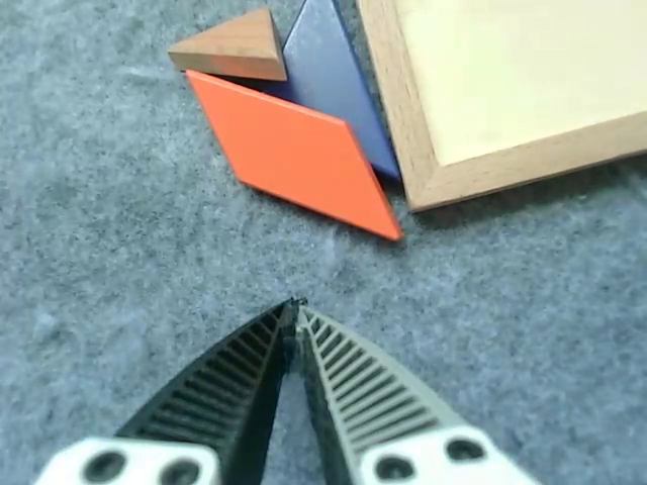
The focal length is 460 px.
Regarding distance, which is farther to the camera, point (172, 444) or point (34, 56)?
point (34, 56)

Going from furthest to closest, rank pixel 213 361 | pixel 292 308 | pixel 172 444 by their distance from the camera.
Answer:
pixel 292 308 > pixel 213 361 > pixel 172 444

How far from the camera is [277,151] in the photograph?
0.120 m

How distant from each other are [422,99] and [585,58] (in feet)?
0.144

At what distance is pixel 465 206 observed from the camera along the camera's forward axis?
0.125 meters

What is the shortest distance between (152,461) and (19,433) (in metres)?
0.103

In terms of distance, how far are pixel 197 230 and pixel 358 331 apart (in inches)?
2.21

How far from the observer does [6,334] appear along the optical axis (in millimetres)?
145

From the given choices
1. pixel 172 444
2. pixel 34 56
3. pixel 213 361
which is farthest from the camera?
pixel 34 56

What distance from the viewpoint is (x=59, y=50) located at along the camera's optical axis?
0.149m

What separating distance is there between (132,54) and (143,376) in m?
0.100

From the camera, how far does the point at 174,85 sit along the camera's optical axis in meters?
0.141

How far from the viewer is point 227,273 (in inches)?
5.28

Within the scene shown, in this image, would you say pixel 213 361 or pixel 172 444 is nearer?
pixel 172 444

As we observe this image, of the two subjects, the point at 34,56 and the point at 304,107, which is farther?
the point at 34,56

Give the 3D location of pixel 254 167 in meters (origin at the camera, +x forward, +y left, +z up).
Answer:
(0.124, 0.019, 0.021)

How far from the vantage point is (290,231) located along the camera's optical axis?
0.132m

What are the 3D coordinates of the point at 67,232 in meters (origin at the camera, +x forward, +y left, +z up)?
(0.143, 0.080, 0.003)

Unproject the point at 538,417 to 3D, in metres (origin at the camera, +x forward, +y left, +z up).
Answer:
(0.119, -0.055, -0.045)

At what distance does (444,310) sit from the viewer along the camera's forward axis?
0.407 ft

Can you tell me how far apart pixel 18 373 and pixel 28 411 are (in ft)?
0.040

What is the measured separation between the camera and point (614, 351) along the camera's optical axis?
0.117 meters

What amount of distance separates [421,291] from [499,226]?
0.090ft
